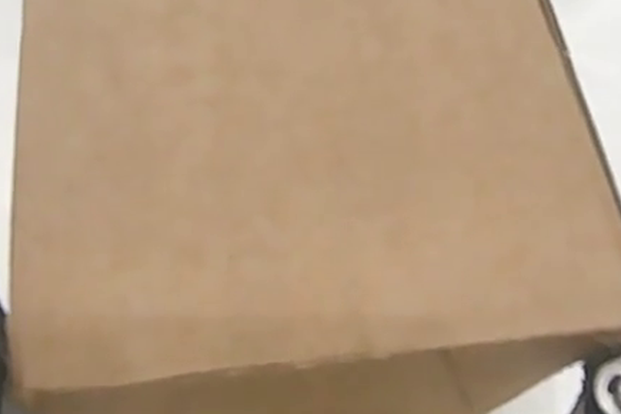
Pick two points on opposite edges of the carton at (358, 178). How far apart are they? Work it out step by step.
Physical size ~ 7.8 cm
Edges: (13, 193), (607, 168)
Size in the image = sqrt((607 - 13)**2 + (193 - 168)**2) = 595 px
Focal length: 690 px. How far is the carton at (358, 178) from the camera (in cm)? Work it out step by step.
Distance = focal length * physical size / size in the image = 690 * 7.8 / 595 = 9.0 cm
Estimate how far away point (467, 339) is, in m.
0.08
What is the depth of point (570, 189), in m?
0.09
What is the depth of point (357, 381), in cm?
9.0
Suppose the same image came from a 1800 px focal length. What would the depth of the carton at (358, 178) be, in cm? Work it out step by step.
Distance = focal length * physical size / size in the image = 1800 * 7.8 / 595 = 23.6 cm
